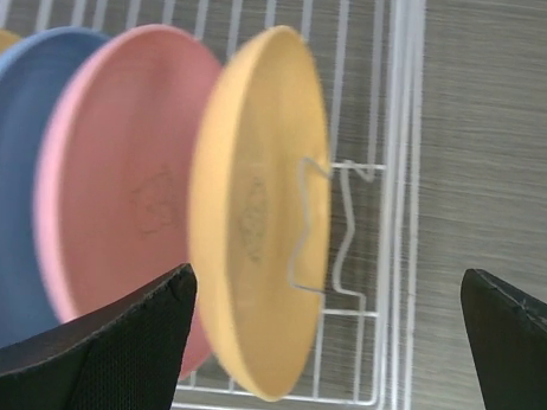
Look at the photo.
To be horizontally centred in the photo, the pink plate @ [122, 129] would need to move right.
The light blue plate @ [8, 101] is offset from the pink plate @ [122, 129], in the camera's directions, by 2in left, 0in up and 1in back.
